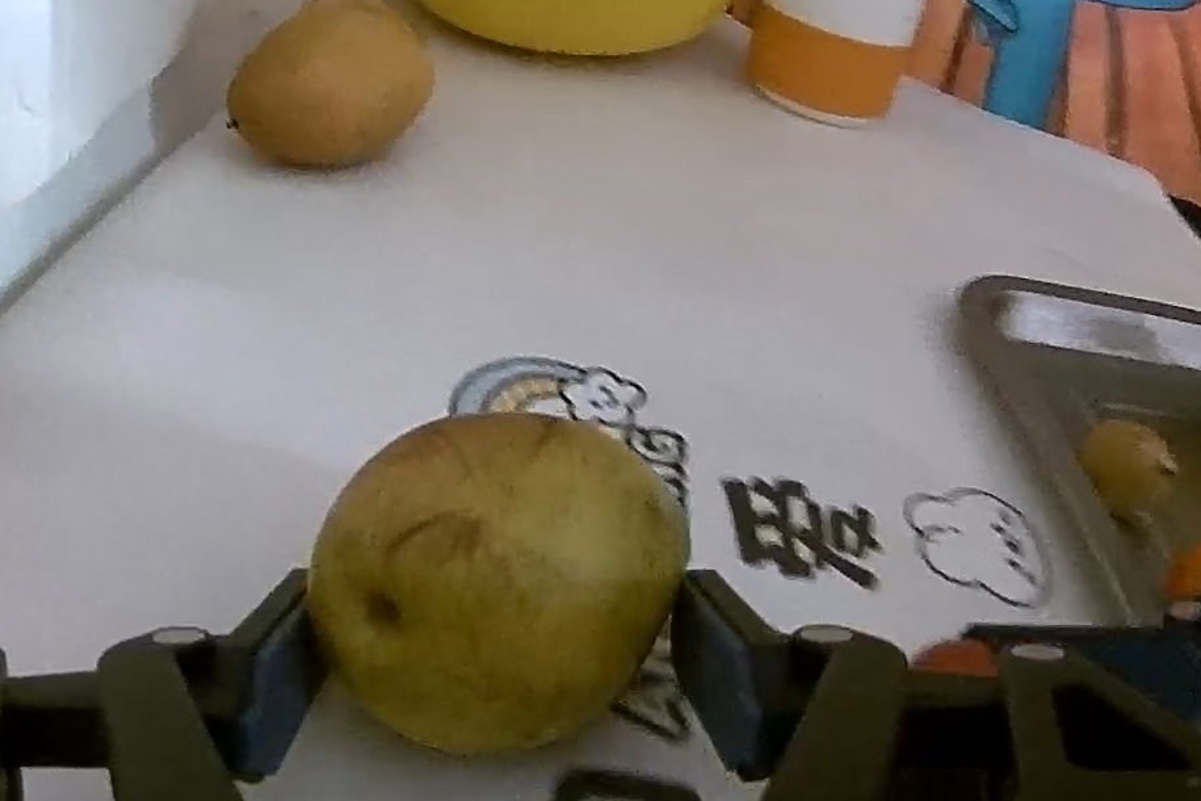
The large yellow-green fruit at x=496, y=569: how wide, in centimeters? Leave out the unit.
5
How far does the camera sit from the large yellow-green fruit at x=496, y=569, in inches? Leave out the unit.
5
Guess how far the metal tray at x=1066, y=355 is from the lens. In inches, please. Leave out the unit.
12
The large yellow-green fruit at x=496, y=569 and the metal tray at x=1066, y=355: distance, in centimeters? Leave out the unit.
26
